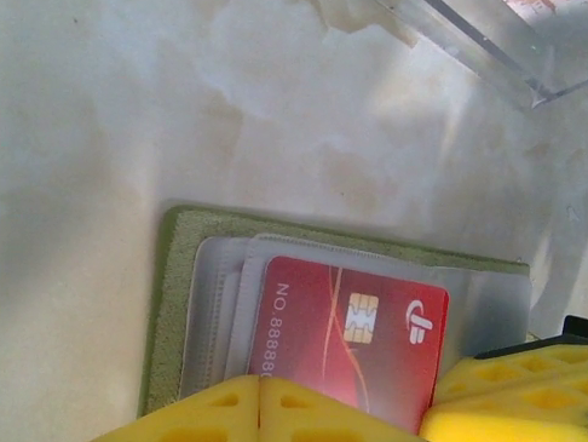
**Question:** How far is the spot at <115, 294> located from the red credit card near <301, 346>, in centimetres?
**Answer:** Approx. 4.0 cm.

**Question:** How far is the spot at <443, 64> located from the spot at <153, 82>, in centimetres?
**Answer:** Approx. 9.7 cm.

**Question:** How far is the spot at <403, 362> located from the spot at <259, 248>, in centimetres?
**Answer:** Approx. 4.9 cm.

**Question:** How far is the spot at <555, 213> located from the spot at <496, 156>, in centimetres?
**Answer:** Approx. 6.0 cm.

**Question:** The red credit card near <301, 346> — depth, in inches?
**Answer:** Approx. 4.0 in.

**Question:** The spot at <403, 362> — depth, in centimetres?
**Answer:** Approx. 11.7 cm.

